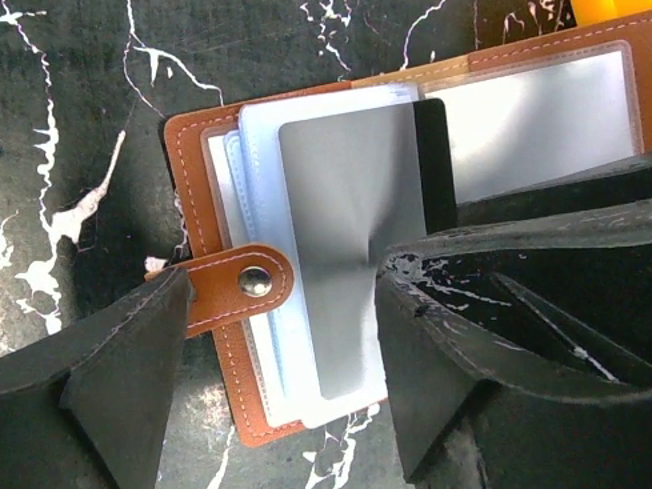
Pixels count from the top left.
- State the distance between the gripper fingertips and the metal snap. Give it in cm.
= 0.7
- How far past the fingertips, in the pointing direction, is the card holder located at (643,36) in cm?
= 5.7
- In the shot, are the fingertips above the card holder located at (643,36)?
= no
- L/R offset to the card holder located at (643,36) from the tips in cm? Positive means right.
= 10.7
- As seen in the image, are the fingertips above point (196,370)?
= yes
